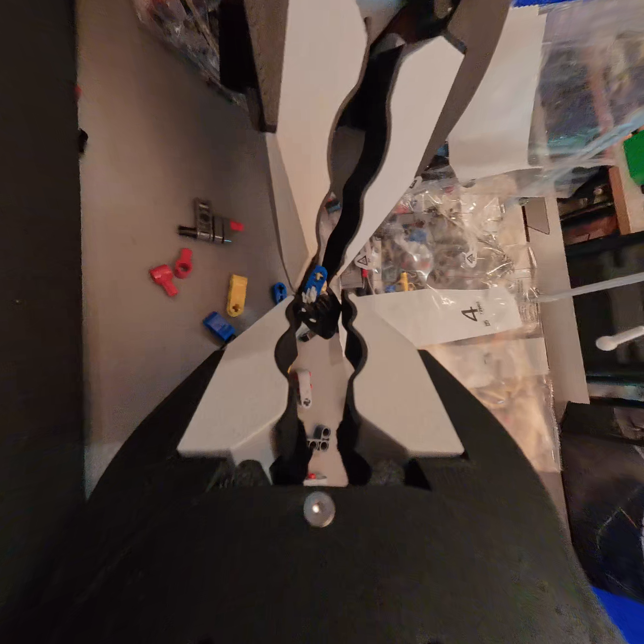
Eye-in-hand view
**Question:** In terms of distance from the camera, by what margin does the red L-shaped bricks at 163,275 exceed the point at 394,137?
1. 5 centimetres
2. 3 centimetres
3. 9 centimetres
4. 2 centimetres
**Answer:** 2.

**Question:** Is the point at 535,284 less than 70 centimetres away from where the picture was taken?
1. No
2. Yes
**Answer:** 2.

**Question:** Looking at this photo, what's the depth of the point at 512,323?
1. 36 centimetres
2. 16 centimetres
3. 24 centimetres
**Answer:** 3.

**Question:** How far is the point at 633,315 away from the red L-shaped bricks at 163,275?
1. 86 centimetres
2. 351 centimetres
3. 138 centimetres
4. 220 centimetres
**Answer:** 3.

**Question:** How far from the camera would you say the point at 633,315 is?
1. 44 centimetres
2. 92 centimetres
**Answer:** 2.

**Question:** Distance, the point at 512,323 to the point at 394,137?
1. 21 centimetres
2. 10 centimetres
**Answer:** 1.

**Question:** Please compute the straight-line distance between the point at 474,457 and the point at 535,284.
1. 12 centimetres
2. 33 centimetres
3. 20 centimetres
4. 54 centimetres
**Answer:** 2.

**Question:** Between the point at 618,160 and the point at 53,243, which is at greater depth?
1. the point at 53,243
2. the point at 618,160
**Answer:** 2.

